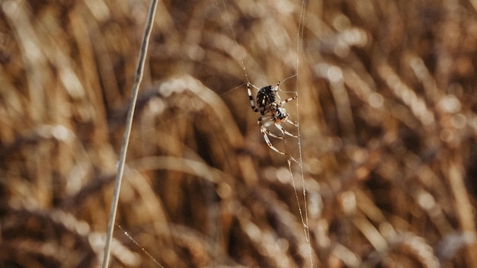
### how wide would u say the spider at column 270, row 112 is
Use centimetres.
1.4

